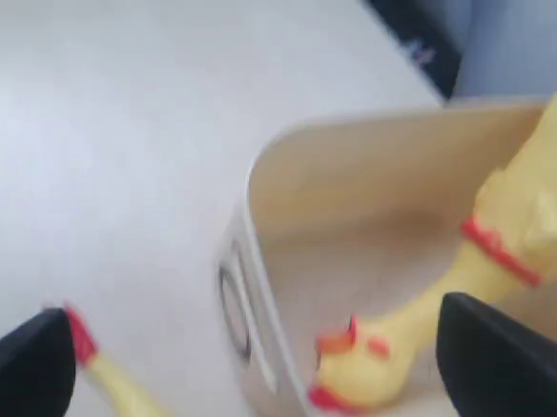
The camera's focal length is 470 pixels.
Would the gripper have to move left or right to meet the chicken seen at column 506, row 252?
Right.

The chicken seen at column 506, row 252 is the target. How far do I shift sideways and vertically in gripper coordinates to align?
5.9 in right, then 1.8 in down.

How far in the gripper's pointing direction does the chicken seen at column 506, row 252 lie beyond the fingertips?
5.8 in.

